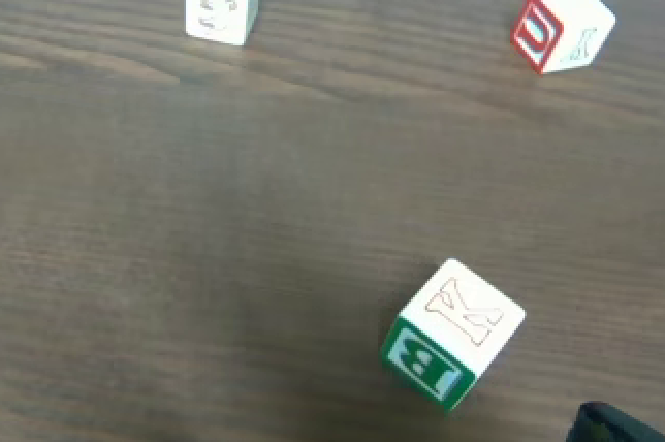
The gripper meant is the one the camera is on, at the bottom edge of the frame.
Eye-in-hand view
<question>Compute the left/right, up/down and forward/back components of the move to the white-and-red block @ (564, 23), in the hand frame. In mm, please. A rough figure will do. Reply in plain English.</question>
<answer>Should be 146 millimeters to the right, 9 millimeters up and 244 millimeters forward.</answer>
